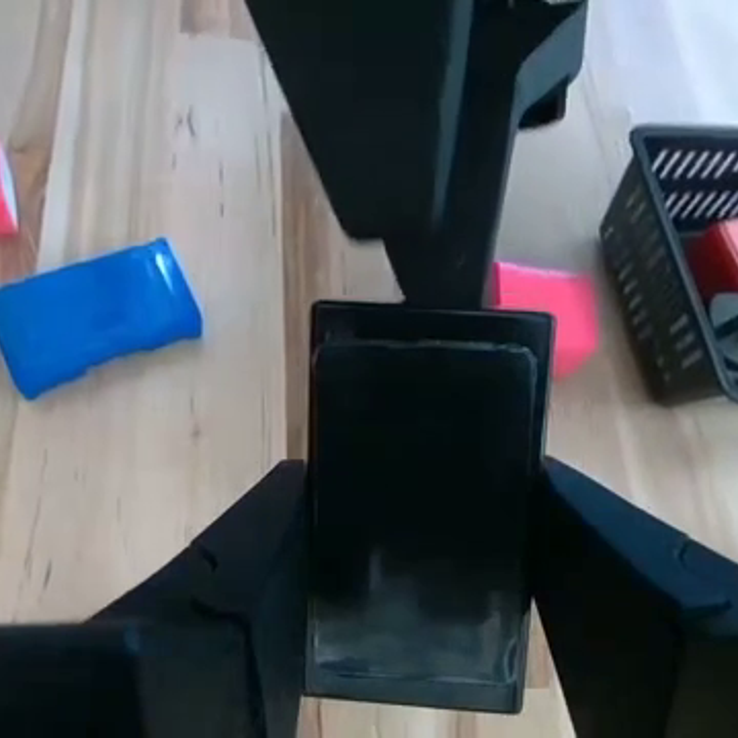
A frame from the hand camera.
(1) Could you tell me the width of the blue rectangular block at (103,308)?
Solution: 33 mm
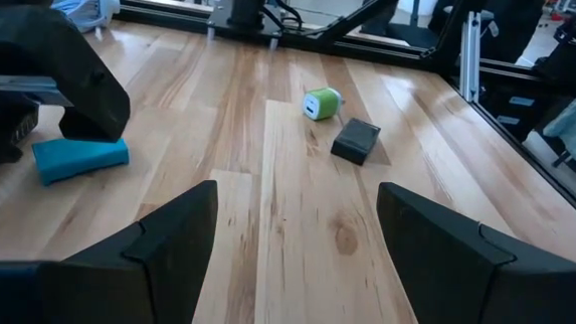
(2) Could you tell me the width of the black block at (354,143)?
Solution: 35 mm
